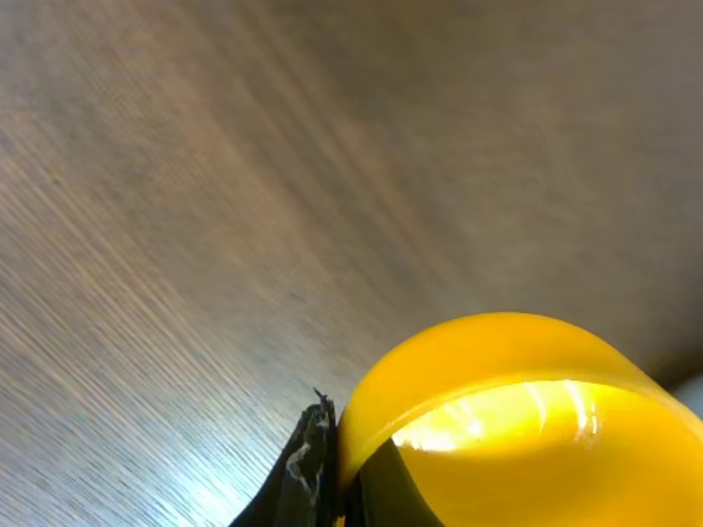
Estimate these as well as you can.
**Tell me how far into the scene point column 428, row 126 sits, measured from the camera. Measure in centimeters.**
16.9 centimeters

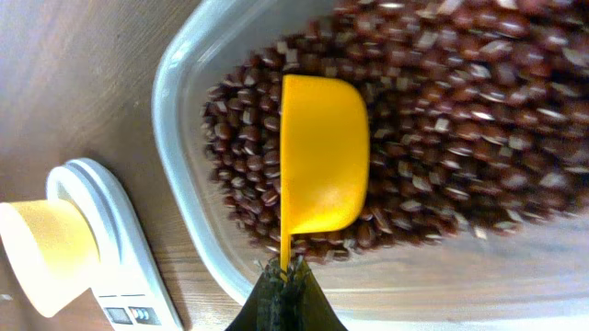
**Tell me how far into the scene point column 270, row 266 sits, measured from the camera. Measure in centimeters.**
8.6 centimeters

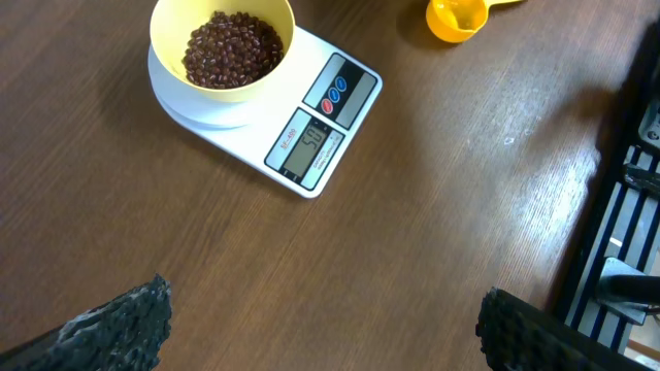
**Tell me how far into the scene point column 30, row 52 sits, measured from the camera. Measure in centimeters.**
35.5 centimeters

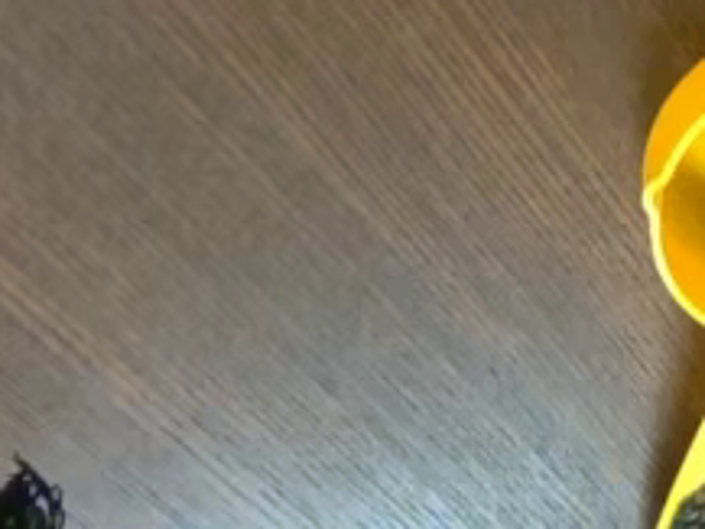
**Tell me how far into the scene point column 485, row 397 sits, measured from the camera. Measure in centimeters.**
24.2 centimeters

